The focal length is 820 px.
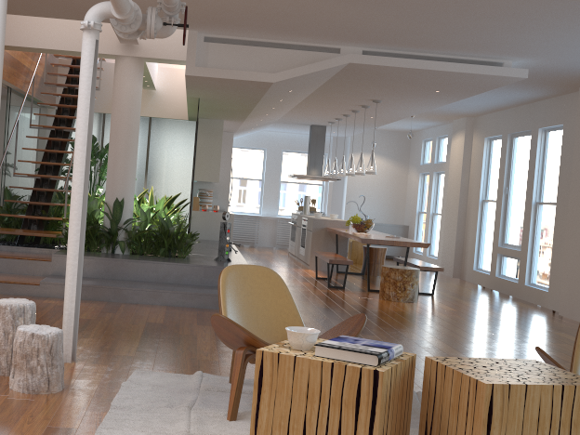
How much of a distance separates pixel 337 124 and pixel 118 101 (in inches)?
258

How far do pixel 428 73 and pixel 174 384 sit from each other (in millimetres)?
4948

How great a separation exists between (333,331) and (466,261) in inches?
373

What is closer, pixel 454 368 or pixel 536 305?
pixel 454 368

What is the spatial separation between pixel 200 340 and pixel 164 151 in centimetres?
754

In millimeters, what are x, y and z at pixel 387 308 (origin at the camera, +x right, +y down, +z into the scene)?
(1079, 1012, 9305)

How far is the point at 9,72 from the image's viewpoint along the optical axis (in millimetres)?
9802

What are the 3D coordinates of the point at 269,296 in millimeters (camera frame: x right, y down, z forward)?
(-126, 471, 4890)

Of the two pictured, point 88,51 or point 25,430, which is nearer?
point 25,430

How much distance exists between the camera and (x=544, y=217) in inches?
440

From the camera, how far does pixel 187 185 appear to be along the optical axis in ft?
44.3

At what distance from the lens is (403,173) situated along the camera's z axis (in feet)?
58.8

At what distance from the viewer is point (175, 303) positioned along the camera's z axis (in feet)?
26.3

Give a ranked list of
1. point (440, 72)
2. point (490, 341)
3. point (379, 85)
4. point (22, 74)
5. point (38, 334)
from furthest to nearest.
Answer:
point (22, 74) → point (379, 85) → point (440, 72) → point (490, 341) → point (38, 334)

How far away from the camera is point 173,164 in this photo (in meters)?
13.5

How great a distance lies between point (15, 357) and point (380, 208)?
13952 mm

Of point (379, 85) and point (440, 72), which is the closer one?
point (440, 72)

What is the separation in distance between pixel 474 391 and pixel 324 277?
903 centimetres

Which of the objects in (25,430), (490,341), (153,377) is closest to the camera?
(25,430)

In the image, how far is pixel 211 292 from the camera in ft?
26.7

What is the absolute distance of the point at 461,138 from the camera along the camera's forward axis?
14171 mm

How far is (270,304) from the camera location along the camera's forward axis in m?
4.87

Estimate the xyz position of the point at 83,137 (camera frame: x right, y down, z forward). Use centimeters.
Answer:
(-130, -51, 511)
